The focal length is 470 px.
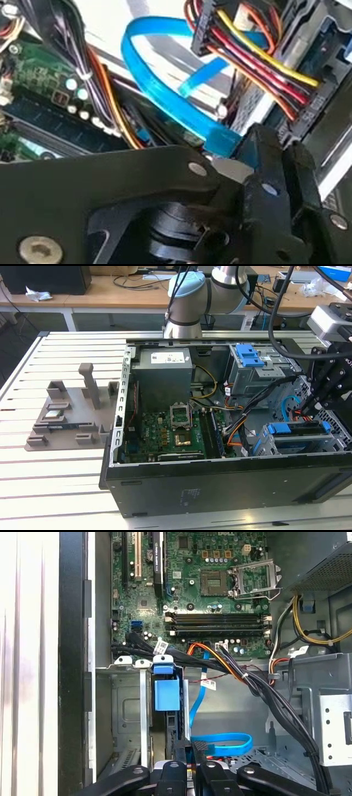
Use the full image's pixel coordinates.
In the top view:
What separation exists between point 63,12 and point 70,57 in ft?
0.088

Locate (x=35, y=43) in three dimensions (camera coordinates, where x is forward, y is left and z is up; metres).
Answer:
(0.345, 0.094, 0.059)

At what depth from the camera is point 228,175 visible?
12.7 cm

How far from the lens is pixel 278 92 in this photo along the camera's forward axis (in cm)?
17.0

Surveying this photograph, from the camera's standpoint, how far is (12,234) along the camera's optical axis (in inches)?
3.02

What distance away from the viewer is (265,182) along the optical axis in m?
0.125

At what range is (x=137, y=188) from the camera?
100 millimetres

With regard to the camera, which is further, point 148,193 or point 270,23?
point 270,23

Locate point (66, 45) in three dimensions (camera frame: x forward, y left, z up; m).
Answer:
(0.269, 0.057, 0.045)

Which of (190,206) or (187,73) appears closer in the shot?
(190,206)

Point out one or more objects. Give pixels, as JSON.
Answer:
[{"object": "blue cable", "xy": [146, 81]}]

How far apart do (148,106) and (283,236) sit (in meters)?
0.206

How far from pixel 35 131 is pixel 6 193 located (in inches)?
10.26

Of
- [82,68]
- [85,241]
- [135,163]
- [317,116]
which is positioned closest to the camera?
[85,241]

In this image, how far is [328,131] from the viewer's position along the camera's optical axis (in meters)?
0.178

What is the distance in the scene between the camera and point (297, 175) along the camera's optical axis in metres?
0.141

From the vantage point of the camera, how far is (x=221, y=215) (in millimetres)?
116
